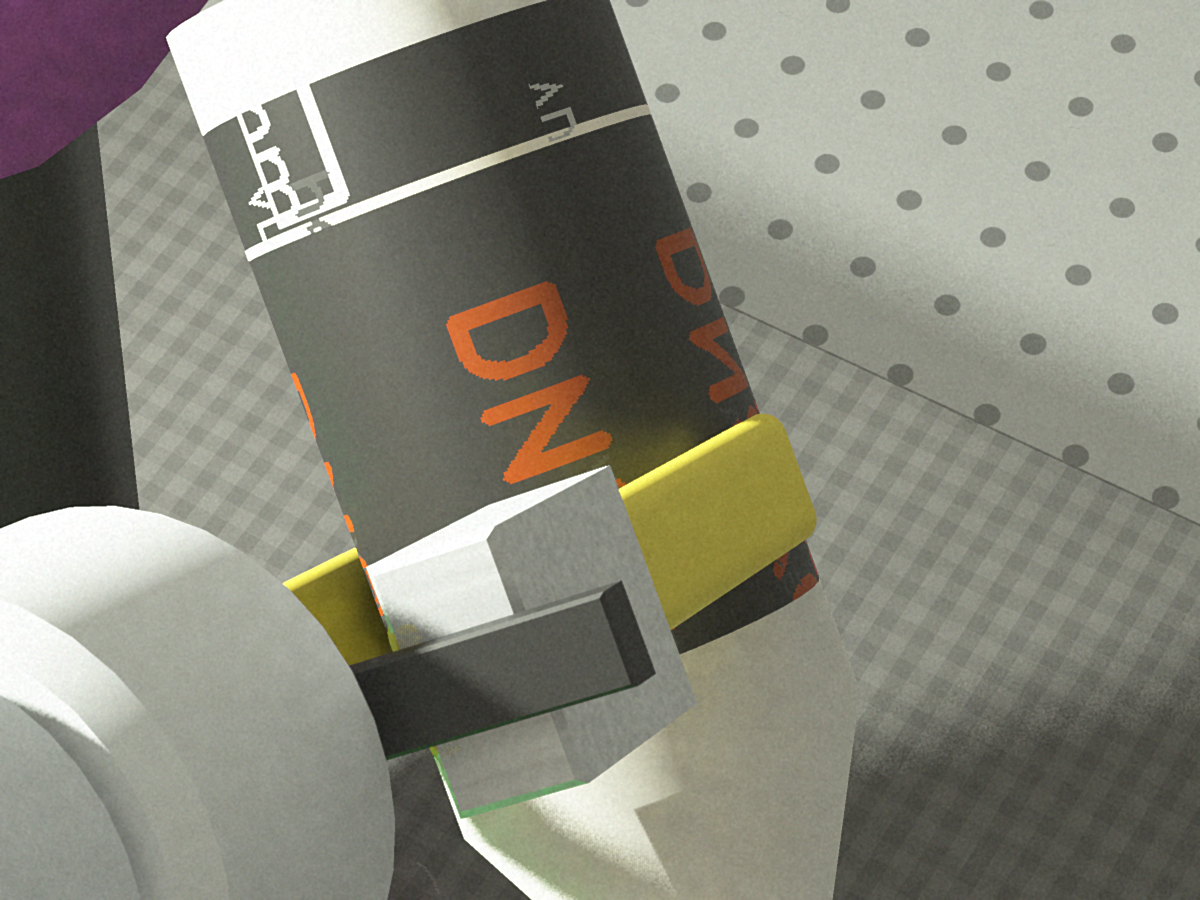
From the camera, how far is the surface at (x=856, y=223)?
179.7 cm

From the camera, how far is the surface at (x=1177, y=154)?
181.0 cm

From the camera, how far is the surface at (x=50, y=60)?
51.1 cm

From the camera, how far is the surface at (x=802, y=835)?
46.2 cm

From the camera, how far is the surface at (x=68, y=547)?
34.1 cm

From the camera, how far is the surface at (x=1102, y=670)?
88.9 cm

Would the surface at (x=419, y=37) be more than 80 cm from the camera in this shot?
no

